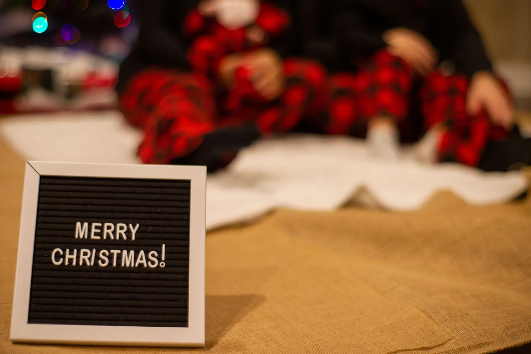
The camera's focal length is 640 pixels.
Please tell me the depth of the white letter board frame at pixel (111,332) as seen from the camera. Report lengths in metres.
0.885 m
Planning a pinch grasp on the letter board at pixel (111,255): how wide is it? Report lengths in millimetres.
262 mm
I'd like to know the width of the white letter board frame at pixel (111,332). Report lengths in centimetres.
27.4 cm
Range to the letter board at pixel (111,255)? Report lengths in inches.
35.8 in
